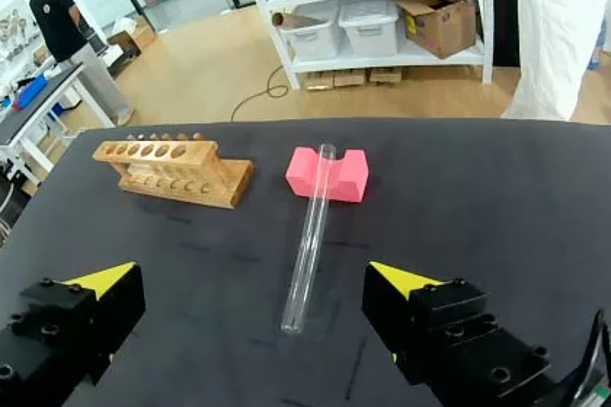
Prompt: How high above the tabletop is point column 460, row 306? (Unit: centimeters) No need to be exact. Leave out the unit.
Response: 20

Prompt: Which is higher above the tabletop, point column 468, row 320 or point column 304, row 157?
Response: point column 468, row 320

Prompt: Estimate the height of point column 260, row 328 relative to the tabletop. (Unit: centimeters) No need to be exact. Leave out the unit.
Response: 0

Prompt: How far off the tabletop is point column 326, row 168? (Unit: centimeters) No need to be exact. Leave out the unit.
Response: 3

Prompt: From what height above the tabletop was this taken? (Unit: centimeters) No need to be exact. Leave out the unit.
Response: 28

